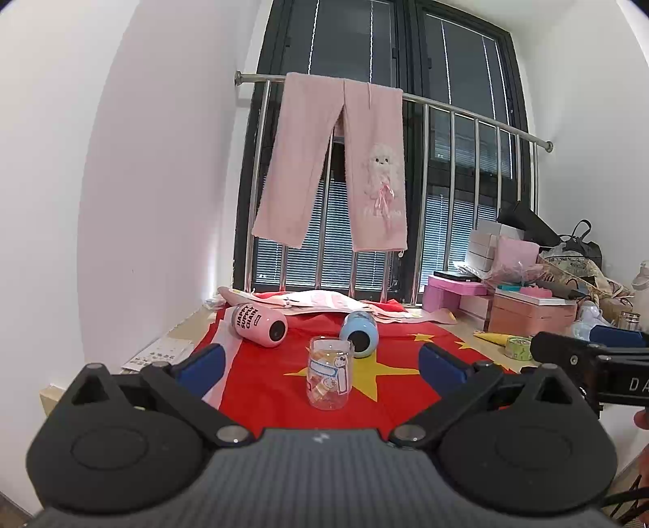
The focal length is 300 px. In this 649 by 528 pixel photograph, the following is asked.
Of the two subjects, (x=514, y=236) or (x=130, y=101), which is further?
(x=514, y=236)

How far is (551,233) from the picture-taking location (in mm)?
962

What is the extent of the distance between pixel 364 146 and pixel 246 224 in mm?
545

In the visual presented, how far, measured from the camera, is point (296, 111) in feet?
3.26

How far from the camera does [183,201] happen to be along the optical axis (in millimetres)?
693

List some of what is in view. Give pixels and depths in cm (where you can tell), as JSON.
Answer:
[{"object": "red flag cloth", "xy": [283, 386], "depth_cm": 45.7}, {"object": "pink cup", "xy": [260, 329], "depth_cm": 60.7}, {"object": "blue cup", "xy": [359, 334], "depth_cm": 59.8}, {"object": "clear glass cup", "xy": [329, 373]}, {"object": "white wall", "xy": [141, 162], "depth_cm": 43.7}]

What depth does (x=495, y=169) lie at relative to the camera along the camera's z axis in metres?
1.24

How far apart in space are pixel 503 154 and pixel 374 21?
0.97 meters

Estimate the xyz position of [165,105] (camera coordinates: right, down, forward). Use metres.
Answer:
(-0.318, -0.332, 0.476)

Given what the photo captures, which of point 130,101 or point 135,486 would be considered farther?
point 130,101

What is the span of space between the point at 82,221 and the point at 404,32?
165.5 cm

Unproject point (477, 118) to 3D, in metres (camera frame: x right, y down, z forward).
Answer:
(0.704, -0.706, 1.134)

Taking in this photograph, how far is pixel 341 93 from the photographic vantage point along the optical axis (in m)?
1.02

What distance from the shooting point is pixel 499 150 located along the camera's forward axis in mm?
1177

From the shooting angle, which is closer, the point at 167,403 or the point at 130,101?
the point at 167,403

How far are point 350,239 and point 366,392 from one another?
2.606 ft

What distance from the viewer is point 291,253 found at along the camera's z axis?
1170mm

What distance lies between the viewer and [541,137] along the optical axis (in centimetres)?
124.7
